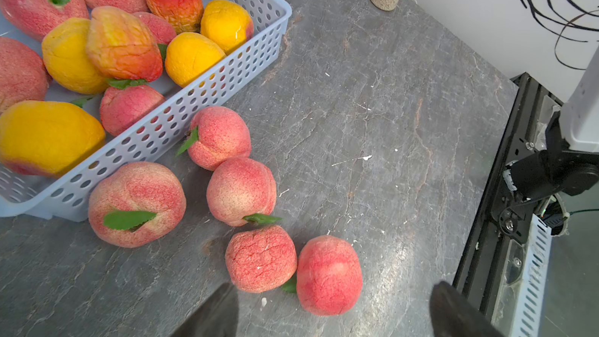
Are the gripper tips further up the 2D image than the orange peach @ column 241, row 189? No
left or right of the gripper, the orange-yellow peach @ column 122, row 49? Left
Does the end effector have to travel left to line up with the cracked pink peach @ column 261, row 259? Yes
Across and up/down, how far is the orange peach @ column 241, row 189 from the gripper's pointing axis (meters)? Left: 0.089 m and down: 0.057 m
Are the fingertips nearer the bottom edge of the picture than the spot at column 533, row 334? No
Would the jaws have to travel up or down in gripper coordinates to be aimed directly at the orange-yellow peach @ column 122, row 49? Up
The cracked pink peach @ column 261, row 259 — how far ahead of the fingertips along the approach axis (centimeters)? 11.2 cm
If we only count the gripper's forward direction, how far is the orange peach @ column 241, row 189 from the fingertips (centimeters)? 14.1 cm
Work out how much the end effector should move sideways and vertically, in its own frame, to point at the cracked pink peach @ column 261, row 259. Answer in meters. Left: 0.070 m and down: 0.113 m
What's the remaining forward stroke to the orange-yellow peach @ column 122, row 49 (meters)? 0.198 m
